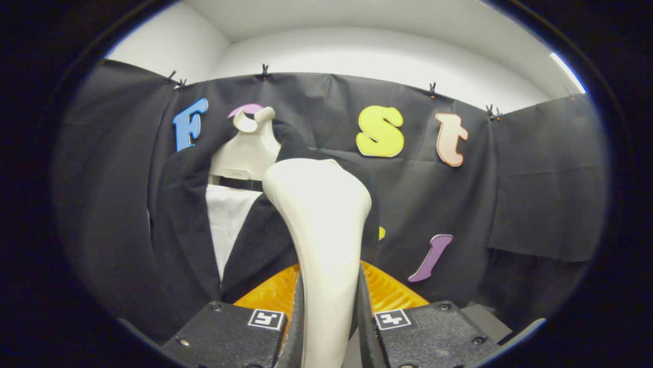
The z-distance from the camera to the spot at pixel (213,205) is 0.24 m.
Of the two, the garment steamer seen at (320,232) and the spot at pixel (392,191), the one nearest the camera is the garment steamer seen at (320,232).
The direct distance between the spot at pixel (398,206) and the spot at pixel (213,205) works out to 0.60 m.
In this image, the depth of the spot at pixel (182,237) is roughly 0.21 m.
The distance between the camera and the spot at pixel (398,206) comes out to 0.66 m.
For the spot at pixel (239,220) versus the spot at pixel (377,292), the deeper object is the spot at pixel (239,220).
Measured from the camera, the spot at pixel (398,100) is 0.69 m away.
